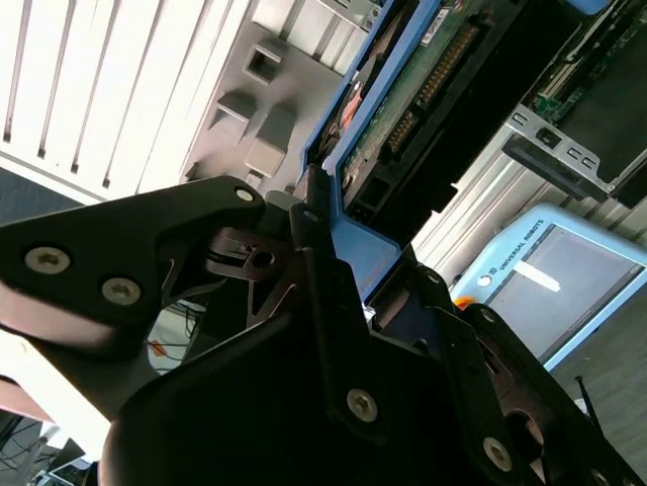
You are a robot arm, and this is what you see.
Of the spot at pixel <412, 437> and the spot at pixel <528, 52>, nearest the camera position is the spot at pixel <412, 437>.
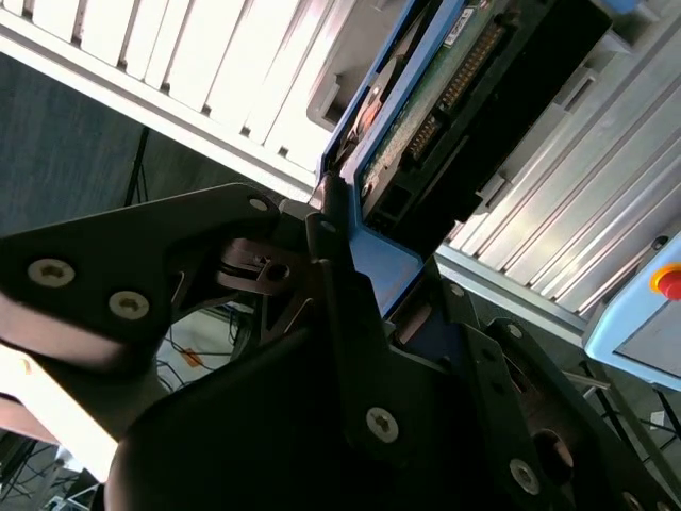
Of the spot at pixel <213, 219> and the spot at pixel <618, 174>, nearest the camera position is the spot at pixel <213, 219>.
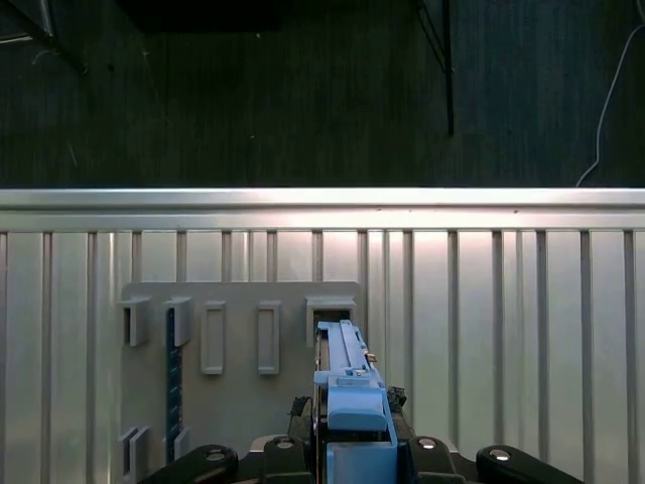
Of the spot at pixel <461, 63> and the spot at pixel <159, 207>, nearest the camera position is the spot at pixel <159, 207>.
